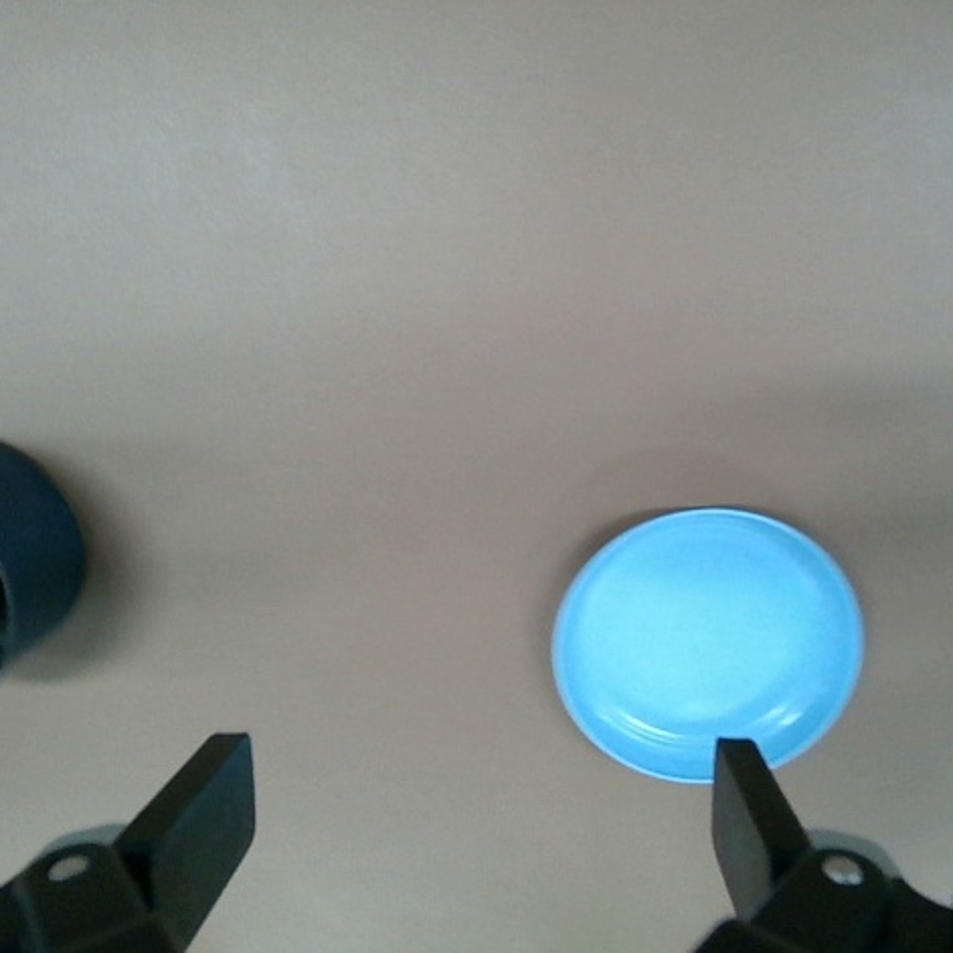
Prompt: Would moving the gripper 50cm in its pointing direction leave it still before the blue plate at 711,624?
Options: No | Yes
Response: No

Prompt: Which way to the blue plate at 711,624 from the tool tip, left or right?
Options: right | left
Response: right

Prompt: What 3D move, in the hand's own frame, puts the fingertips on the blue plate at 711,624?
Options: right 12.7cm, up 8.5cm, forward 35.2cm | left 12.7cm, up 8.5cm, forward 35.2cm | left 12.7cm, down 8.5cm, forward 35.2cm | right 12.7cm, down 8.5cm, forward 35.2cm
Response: right 12.7cm, down 8.5cm, forward 35.2cm

